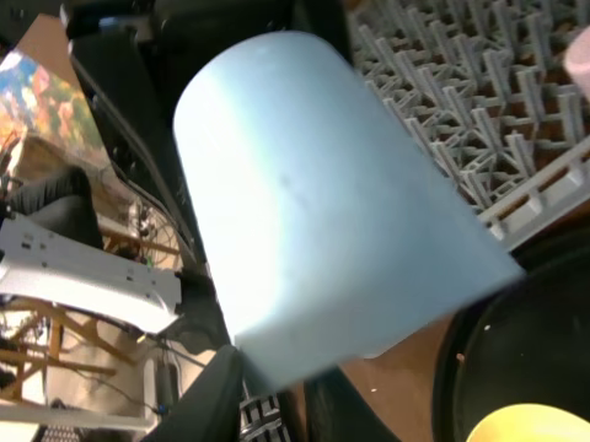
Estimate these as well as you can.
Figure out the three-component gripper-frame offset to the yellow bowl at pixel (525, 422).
Right 208 mm, down 216 mm, forward 156 mm.

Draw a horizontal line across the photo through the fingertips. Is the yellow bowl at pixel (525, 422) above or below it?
Below.

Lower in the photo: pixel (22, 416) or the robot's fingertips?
Pixel (22, 416).

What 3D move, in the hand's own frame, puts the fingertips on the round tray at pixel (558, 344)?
Right 260 mm, down 181 mm, forward 210 mm.

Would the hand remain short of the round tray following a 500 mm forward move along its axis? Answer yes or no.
No.

